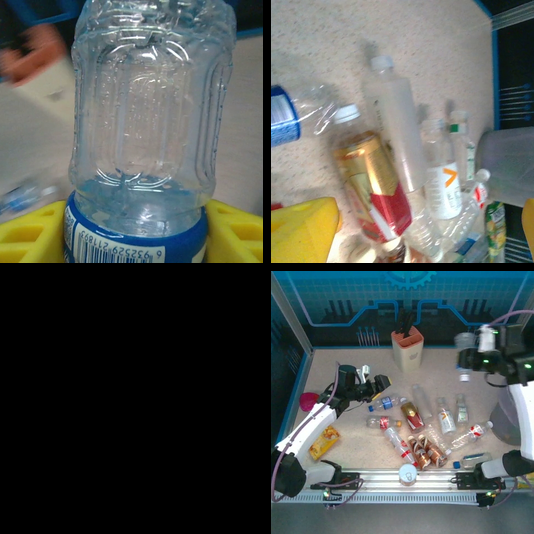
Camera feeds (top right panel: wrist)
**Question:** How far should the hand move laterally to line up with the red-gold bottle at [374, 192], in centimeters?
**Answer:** left by 6.6 centimeters

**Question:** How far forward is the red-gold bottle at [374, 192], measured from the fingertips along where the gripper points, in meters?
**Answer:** approx. 0.128 meters

